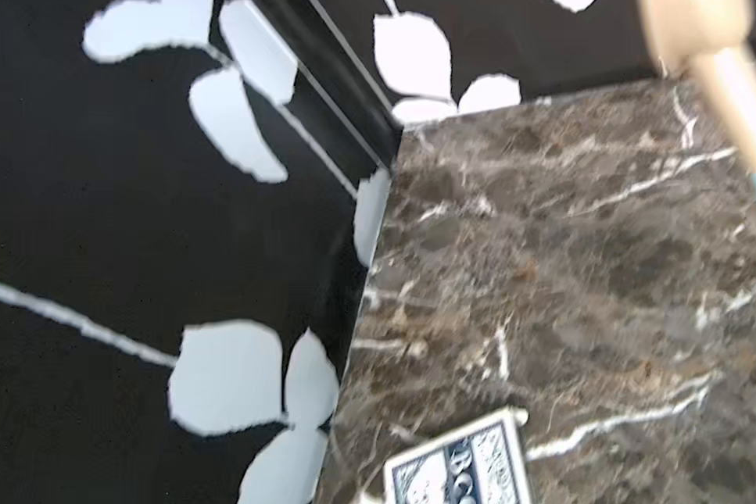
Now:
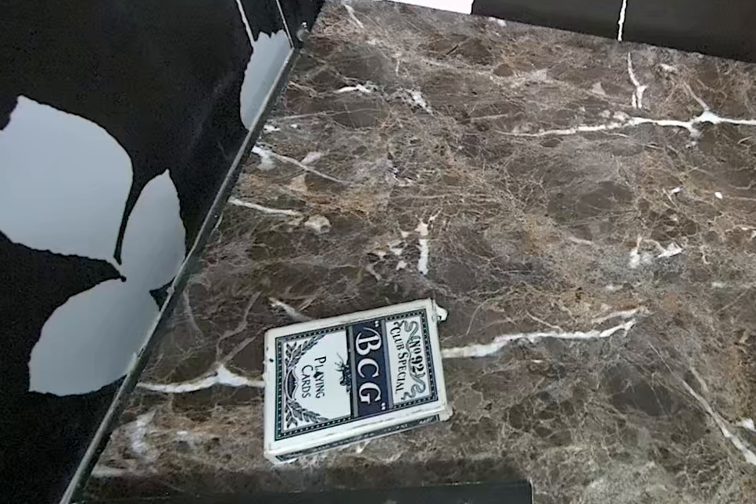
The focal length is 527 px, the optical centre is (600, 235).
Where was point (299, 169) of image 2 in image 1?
[398, 301]
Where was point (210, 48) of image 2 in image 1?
[317, 222]
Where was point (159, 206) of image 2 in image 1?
[309, 358]
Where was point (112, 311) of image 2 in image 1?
[291, 454]
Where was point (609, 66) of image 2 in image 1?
[655, 111]
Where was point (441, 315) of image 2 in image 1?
[522, 418]
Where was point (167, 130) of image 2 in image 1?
[299, 302]
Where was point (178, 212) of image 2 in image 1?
[326, 356]
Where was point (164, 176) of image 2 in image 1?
[307, 334]
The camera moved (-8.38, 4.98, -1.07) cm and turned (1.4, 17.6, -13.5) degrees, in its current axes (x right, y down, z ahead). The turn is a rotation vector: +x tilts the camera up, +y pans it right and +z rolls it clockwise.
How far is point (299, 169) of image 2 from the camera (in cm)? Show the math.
Same point in image 1: (398, 301)
Lens distortion: small
Corrected for the turn = (398, 301) rotated by (-1.4, -17.6, 13.5) degrees = (166, 248)
Disparity in x = 166 - 299 = -133 px
Pixels from centre = 166 - 600 = -434 px
Depth = (focal length * move right - pixels from centre * move ahead) / disparity = (527 * (-8.38) - (-434) * (-1.07)) / (-133) = (-4416.26 - 464.38) / (-133) = -4880.64 / (-133) = 36.7 cm
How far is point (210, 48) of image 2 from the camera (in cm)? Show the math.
Same point in image 1: (317, 222)
Lens distortion: small, but non-square pixels can throw off triangulation
Estimated depth: about 37.7 cm
